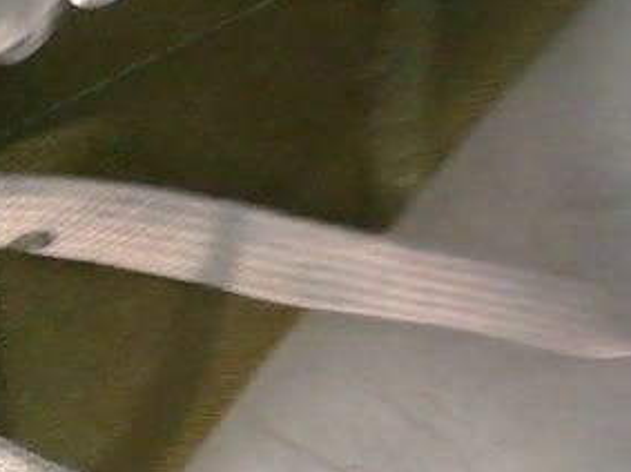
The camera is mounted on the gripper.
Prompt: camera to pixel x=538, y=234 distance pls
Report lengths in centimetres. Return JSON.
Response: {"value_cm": 14.9}

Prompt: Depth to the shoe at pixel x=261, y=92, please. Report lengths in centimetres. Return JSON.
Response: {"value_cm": 11.1}

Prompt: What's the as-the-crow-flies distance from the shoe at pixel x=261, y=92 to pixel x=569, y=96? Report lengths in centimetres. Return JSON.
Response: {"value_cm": 6.0}

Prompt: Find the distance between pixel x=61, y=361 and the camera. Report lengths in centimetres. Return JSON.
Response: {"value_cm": 12.0}

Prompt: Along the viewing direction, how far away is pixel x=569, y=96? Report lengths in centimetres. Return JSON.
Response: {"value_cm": 14.7}

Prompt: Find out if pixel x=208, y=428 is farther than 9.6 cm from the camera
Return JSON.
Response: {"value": true}

